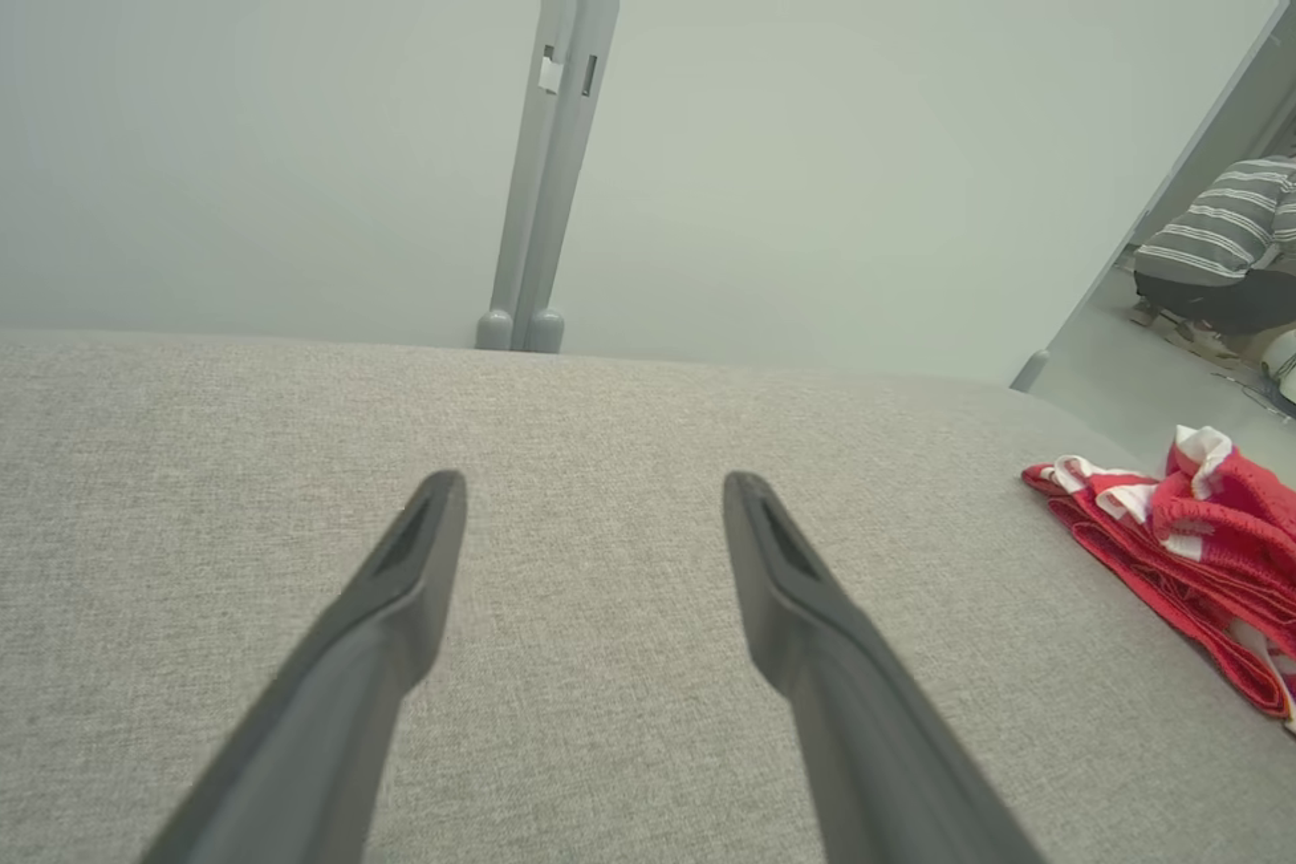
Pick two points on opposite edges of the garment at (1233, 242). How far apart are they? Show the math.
Physical size ≈ 37.6 cm
Endpoints: (1221, 174), (1240, 279)
Size in pixels = √((1240 − 1221)² + (279 − 174)²) = 107 px
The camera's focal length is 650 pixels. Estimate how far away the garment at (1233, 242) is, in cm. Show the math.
Depth = focal length × physical size ÷ size in pixels = 650 × 37.6 ÷ 107 = 228.4 cm
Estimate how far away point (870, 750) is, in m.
0.066
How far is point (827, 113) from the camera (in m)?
0.683
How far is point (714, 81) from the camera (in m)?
0.624
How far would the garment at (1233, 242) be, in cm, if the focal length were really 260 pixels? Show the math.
Depth = focal length × physical size ÷ size in pixels = 260 × 37.6 ÷ 107 = 91.4 cm
